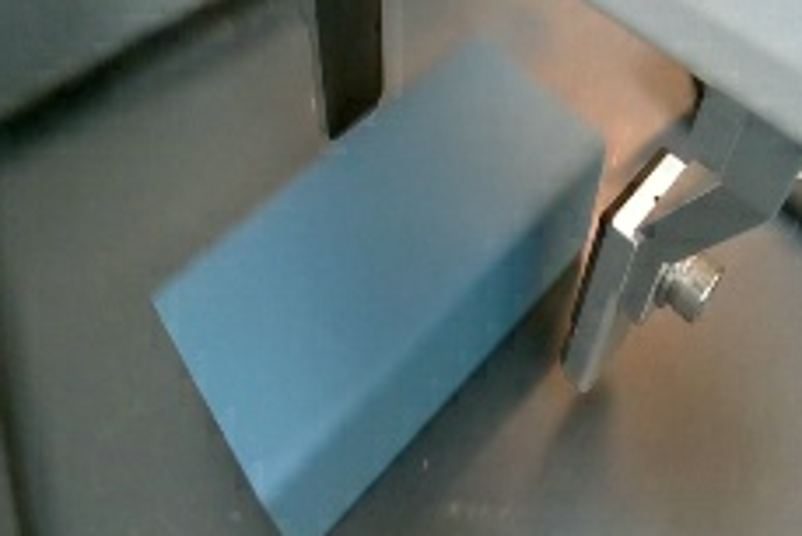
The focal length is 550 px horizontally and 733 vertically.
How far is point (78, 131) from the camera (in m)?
0.194
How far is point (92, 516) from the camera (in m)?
0.133
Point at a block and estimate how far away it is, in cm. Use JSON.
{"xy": [320, 338], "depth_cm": 11.4}
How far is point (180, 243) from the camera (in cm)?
16.9
